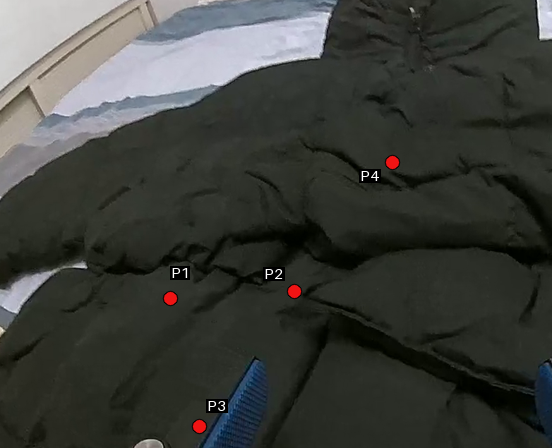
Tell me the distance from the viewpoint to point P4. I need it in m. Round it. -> 0.24
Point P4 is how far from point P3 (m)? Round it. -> 0.19
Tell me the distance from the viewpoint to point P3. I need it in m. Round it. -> 0.08
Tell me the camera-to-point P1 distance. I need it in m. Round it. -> 0.24
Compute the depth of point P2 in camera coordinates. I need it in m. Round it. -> 0.22
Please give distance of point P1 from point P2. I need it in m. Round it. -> 0.07
